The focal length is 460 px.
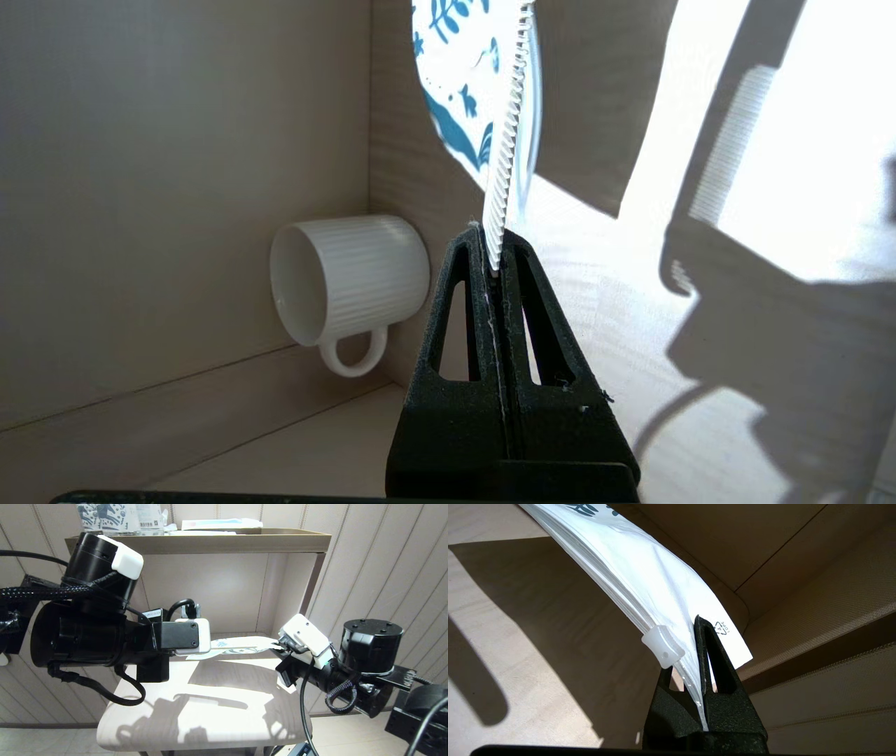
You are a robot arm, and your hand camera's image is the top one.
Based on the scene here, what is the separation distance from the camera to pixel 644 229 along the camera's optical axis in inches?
9.67

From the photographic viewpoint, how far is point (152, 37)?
0.280 metres

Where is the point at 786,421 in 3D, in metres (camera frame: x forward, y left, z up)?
(0.213, -0.156, -0.078)

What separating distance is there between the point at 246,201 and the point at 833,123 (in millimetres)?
346

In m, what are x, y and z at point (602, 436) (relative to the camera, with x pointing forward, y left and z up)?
(0.073, -0.024, -0.029)

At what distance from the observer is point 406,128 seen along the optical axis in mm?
368

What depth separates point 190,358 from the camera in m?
0.334

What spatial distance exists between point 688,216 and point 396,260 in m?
0.200

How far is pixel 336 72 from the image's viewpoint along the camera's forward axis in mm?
367

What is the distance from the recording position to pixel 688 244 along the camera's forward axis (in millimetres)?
231

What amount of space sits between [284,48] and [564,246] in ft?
0.816

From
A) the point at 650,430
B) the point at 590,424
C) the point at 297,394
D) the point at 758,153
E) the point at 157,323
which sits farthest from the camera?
the point at 297,394

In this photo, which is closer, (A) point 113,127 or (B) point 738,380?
(B) point 738,380

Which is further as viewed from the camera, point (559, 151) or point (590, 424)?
point (559, 151)

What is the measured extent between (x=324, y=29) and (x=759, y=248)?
32.7 cm

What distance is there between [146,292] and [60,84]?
0.432 feet

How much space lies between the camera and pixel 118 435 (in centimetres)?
29.3

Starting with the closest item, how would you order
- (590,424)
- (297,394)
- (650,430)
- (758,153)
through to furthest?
(590,424)
(758,153)
(650,430)
(297,394)

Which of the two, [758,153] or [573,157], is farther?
[573,157]

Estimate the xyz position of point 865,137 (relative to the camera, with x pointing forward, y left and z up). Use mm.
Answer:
(183, -165, 47)

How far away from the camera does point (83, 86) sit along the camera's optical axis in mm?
262

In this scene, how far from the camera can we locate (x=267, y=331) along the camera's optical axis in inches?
14.68

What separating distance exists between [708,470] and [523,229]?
0.168m
